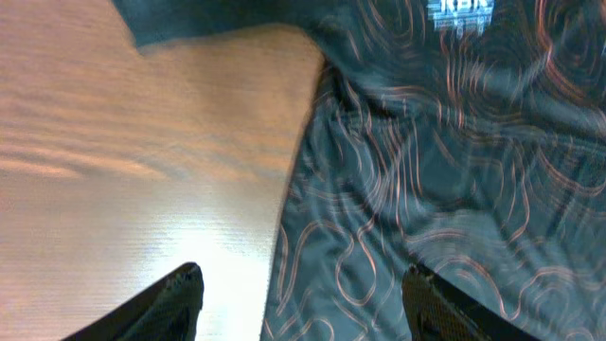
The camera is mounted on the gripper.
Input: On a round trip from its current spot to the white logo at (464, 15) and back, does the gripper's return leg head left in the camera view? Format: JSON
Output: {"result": "yes"}
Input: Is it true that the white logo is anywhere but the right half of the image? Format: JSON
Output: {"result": "no"}
